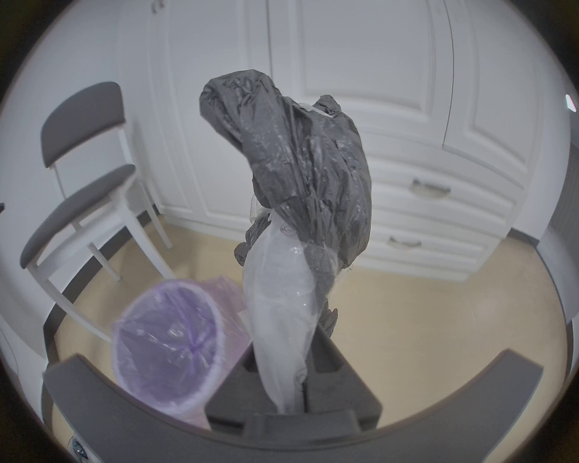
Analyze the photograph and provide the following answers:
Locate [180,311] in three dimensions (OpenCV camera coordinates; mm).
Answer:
(-213, 155, 244)

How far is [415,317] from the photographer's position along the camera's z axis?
38.1cm

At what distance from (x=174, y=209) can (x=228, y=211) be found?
368mm

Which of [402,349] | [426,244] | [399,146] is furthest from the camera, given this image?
[426,244]

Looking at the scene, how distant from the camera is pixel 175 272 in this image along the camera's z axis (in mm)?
547

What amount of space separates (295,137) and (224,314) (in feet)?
0.844

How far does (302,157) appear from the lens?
5.7 centimetres

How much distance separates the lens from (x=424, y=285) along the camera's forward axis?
462 millimetres

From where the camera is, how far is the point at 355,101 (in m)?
0.251

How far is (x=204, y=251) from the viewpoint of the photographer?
0.644 m

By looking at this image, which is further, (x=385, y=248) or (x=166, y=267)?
(x=385, y=248)

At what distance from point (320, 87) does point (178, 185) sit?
0.641 m

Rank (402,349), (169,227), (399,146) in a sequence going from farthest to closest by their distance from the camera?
1. (169,227)
2. (402,349)
3. (399,146)

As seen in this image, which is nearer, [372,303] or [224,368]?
[224,368]

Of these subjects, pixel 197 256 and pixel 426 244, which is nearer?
pixel 426 244

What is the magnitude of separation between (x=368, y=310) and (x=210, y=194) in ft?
2.252

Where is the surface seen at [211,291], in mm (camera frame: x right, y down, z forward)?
(-141, 108, 255)

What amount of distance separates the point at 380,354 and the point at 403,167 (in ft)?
1.585

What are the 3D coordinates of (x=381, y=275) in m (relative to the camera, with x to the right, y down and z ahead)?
(0.342, 0.162, 0.520)

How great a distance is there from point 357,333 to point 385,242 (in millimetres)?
286

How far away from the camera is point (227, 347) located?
178 millimetres

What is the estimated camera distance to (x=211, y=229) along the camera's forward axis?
699 millimetres

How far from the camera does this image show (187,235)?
0.732 meters
